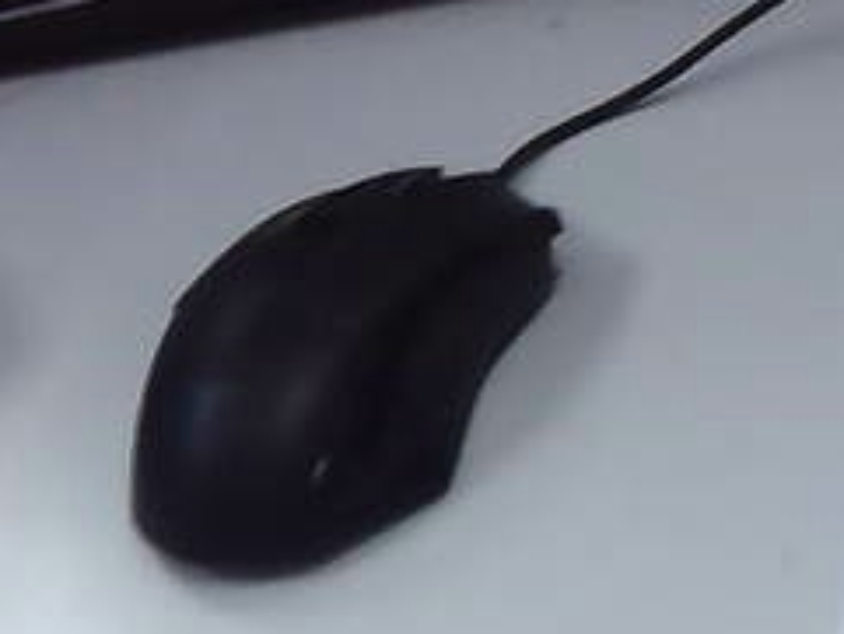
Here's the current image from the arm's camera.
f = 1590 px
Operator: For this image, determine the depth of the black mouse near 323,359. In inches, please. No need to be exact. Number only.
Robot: 12
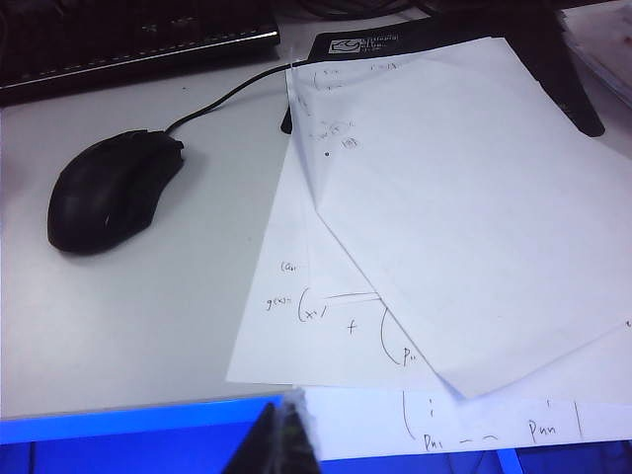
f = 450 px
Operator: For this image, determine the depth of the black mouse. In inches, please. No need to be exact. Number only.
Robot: 11
